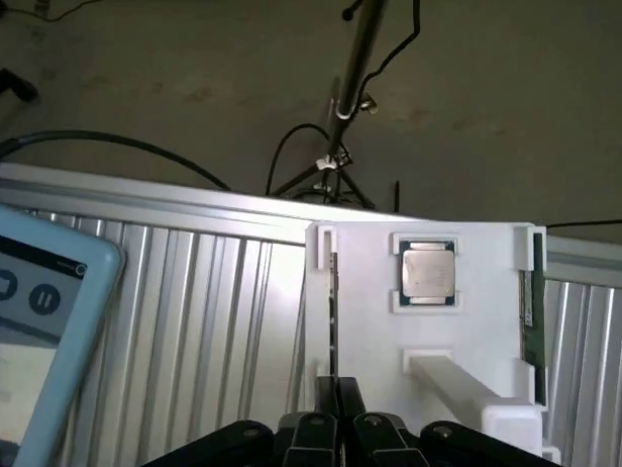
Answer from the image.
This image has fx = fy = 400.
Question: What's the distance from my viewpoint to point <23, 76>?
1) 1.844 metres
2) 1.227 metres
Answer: 2) 1.227 metres

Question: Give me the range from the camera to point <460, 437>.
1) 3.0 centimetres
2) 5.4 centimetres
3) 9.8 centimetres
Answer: 3) 9.8 centimetres

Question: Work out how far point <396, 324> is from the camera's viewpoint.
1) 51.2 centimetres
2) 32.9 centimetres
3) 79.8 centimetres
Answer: 2) 32.9 centimetres

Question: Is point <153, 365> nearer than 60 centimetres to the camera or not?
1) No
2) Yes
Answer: 2) Yes

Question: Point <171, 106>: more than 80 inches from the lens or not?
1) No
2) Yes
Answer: 1) No

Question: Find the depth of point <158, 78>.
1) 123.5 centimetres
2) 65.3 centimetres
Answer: 1) 123.5 centimetres

